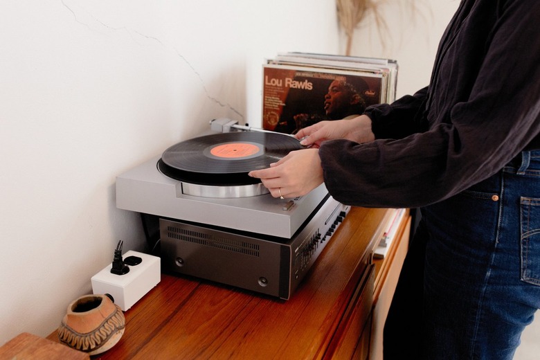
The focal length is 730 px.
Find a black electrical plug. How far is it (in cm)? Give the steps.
Position in the image: (119, 262)
Edge pixels: (118, 241), (120, 274)
Span in pixels = √((120 − 118)² + (274 − 241)²) = 33 px
Real span ≈ 5.7 cm
Distance from the camera = focal length × real span ÷ span in pixels = 730 × 5.7 ÷ 33 = 126.1 cm
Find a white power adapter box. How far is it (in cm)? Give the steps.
Position in the image: (129, 280)
Edge pixels: (93, 293), (160, 266)
Span in pixels = √((160 − 93)² + (293 − 266)²) = 72 px
Real span ≈ 12.6 cm
Distance from the camera = focal length × real span ÷ span in pixels = 730 × 12.6 ÷ 72 = 127.8 cm
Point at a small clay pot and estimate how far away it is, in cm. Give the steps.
Position in the image: (92, 324)
Edge pixels: (58, 336), (123, 314)
Span in pixels = √((123 − 58)² + (336 − 314)²) = 69 px
Real span ≈ 10.8 cm
Distance from the camera = focal length × real span ÷ span in pixels = 730 × 10.8 ÷ 69 = 114.3 cm
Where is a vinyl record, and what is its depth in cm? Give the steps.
Position in the image: (226, 156)
Edge pixels: (159, 167), (300, 145)
Span in pixels = √((300 − 159)² + (167 − 145)²) = 143 px
Real span ≈ 26.8 cm
Distance from the camera = focal length × real span ÷ span in pixels = 730 × 26.8 ÷ 143 = 136.8 cm
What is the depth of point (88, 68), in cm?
127.8
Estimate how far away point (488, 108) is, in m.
1.07
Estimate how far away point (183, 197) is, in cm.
128.0
